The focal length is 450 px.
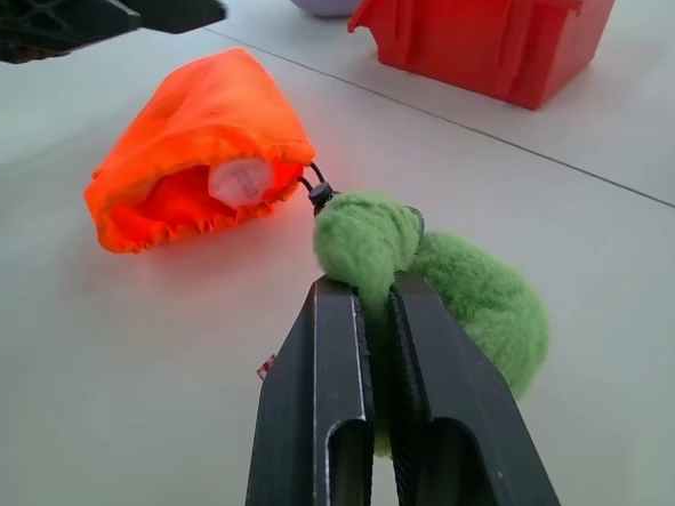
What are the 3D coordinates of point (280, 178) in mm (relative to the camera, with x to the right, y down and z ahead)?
(-30, -40, 241)

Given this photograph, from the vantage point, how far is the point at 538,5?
29.0 cm

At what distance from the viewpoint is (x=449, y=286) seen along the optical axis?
0.101m

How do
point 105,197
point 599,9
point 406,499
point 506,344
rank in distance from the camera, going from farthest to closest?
1. point 599,9
2. point 105,197
3. point 506,344
4. point 406,499

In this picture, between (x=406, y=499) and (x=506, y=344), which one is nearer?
(x=406, y=499)

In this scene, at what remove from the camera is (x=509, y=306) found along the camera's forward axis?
0.317 feet

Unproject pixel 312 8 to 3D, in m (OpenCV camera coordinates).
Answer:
(-0.026, -0.250, 0.459)

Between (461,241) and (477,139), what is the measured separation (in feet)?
0.738

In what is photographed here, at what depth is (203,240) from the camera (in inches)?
9.94

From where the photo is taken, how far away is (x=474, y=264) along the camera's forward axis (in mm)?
101

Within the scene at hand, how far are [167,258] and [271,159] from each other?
8.0 centimetres

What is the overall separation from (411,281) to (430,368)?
2.4 cm

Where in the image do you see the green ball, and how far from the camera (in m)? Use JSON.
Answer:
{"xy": [466, 287], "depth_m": 0.100}

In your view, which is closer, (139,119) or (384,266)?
(384,266)

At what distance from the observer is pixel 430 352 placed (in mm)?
66

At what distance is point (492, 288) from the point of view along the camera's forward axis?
0.098 meters

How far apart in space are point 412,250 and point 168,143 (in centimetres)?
16.7

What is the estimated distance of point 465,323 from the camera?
0.321ft
